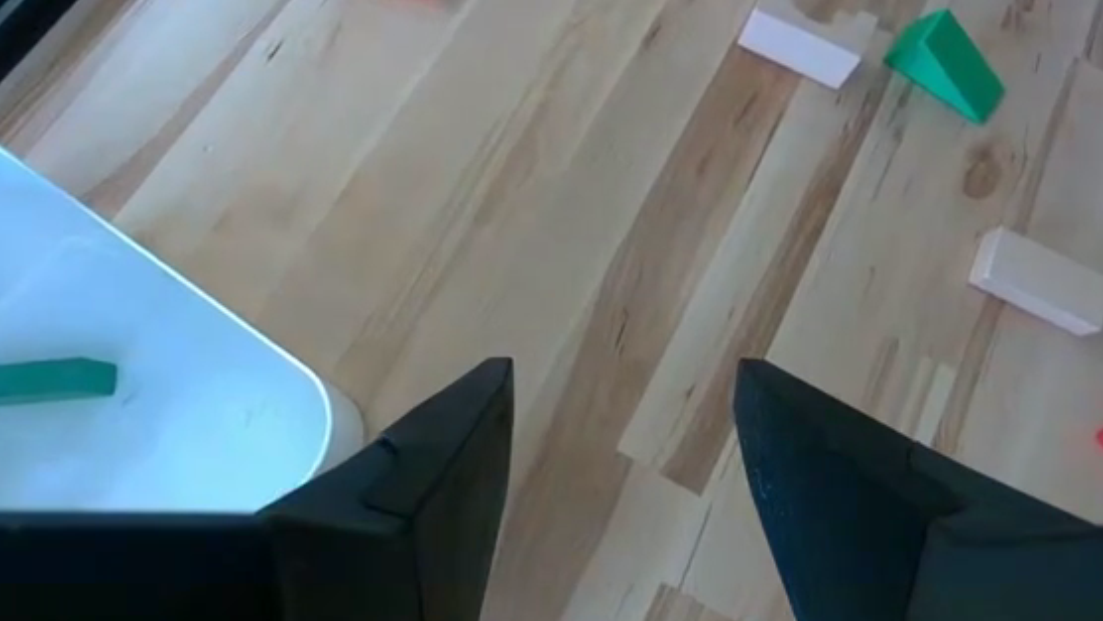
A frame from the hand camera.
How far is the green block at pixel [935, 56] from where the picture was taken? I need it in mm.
339 millimetres
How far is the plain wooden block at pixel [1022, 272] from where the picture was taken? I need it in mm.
315 millimetres
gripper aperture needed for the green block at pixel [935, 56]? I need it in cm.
3.3 centimetres
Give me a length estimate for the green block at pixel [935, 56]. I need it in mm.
65 millimetres
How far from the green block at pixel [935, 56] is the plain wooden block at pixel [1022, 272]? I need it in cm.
12.2 centimetres
